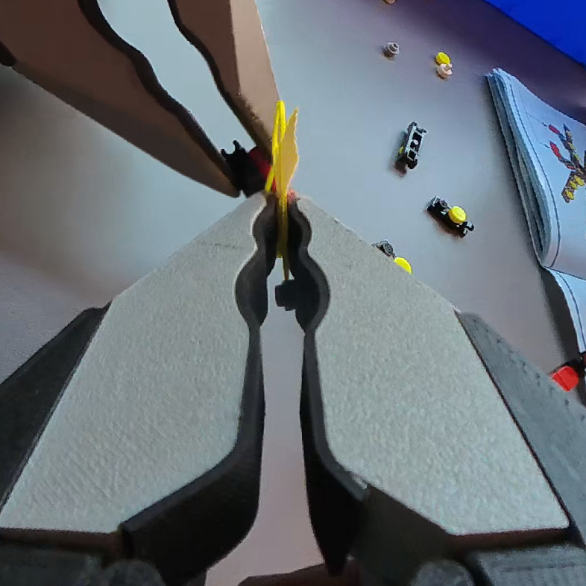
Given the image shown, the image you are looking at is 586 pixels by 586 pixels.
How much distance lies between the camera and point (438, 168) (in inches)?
11.21

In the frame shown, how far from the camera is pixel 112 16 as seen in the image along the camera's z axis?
0.720 feet

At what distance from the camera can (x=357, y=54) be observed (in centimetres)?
29.2

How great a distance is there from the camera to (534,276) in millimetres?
286
